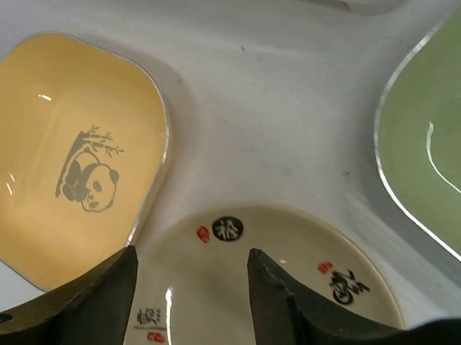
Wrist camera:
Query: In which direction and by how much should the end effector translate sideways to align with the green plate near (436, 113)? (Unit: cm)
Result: right by 11.8
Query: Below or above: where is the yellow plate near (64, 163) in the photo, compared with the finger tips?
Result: above
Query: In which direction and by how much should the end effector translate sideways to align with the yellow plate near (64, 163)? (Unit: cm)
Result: left by 9.4
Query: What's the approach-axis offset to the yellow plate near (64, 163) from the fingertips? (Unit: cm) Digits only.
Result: 10.5
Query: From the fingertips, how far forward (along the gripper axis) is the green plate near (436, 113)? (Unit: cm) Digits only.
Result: 6.7
